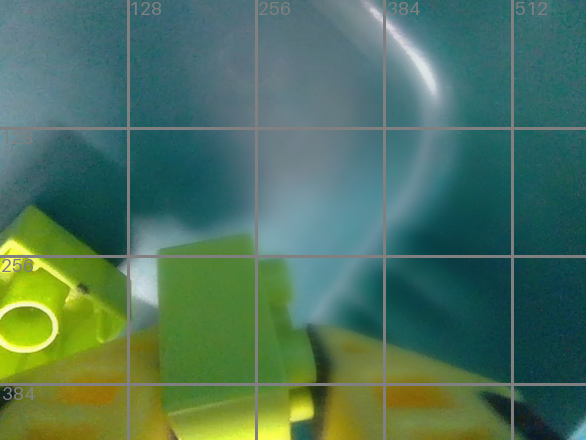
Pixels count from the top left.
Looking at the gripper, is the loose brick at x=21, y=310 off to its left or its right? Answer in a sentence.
To reach the loose brick at x=21, y=310, the hand has to go left.
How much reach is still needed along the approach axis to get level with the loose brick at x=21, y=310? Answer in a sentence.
In the pointing direction, the distance still to close between the jaws and the loose brick at x=21, y=310 is 7 millimetres.
